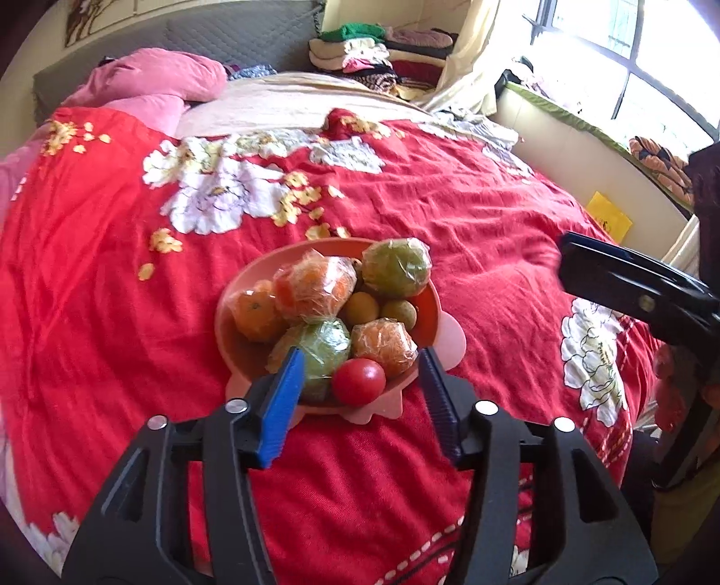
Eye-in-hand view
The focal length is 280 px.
Q: The bare red tomato — how wide is it in reality? Report lengths in m.
A: Approx. 0.030 m.
Q: Work out whether the salmon-pink bowl or the bare red tomato is the more distant one.
A: The salmon-pink bowl.
Q: Tell me the distance from the camera to the red flowered bedspread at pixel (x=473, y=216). Report lengths in m.
A: Approx. 0.298 m.
Q: How far apart are the salmon-pink bowl at pixel (x=433, y=310) and the red flowered bedspread at pixel (x=473, y=216) in real space, point to point? Report lengths in m.
A: Approx. 0.167 m.
